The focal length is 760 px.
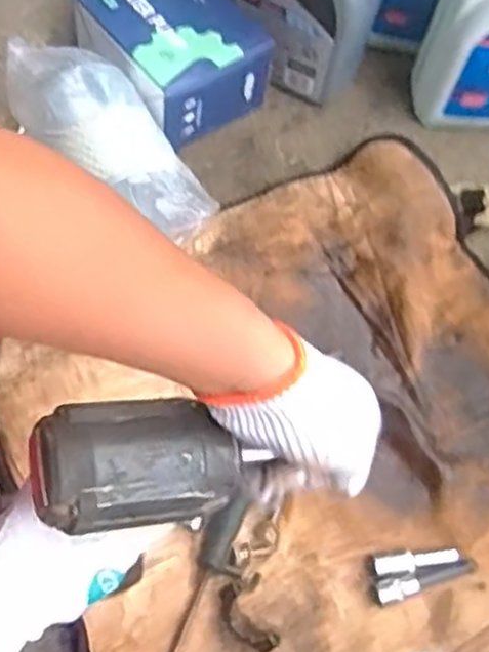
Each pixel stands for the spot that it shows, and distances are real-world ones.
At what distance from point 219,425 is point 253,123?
616 millimetres

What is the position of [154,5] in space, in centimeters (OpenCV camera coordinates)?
(-11.3, -40.2, 91.7)

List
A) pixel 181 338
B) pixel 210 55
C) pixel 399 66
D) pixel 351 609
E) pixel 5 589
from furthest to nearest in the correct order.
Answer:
pixel 399 66 > pixel 210 55 > pixel 351 609 > pixel 5 589 > pixel 181 338

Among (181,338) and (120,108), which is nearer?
(181,338)

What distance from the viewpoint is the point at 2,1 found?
96.6 cm

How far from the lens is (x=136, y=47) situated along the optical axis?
84.7 centimetres

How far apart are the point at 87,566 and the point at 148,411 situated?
0.11 metres

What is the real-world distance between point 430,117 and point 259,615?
62.0cm

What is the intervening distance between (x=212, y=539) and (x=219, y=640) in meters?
0.08

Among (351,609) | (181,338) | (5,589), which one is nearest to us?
(181,338)

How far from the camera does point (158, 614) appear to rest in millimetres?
708

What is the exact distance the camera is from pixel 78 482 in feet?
1.32

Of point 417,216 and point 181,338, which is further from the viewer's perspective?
point 417,216

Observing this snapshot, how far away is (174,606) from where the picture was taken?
2.335ft

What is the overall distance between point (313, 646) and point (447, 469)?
0.21 m

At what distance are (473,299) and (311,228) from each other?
0.622 ft

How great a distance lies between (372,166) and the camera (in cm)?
87.6

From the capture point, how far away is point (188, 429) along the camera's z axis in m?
0.44

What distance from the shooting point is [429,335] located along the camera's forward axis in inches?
33.55

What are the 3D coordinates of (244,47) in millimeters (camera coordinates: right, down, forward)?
(-1, -330, 883)

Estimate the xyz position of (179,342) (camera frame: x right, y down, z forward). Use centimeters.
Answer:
(-3.3, 0.7, 37.9)

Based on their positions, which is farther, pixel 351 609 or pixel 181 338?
pixel 351 609

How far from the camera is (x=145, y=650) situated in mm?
695
